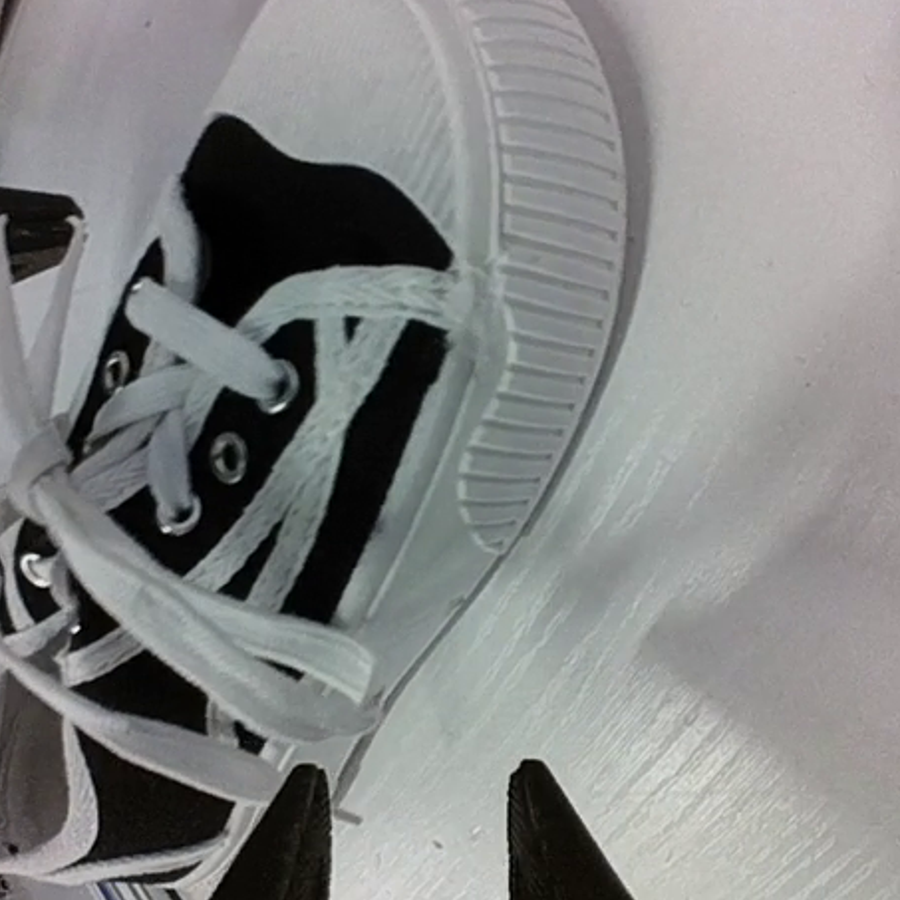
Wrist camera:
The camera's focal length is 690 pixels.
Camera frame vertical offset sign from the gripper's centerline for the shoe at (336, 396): up
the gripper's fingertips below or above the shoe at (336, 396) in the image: below
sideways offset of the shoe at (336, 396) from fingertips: 1.4 centimeters left
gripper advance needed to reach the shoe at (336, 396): 3.0 centimeters
